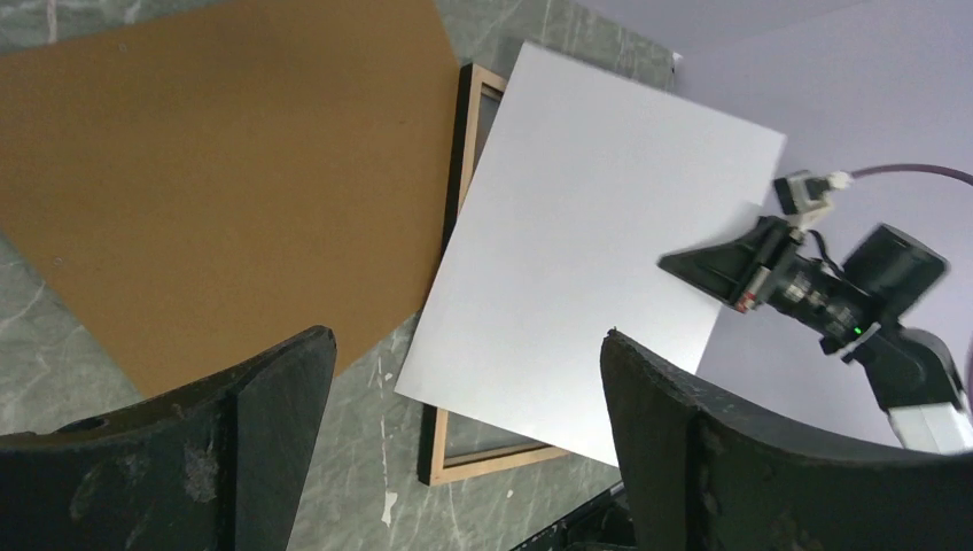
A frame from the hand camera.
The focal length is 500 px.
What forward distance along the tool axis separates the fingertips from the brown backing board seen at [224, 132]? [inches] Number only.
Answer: 9.6
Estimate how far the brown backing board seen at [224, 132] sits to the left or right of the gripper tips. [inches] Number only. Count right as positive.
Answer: -7.8
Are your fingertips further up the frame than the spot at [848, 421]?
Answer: yes
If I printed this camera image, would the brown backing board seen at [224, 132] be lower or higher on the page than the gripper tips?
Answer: higher
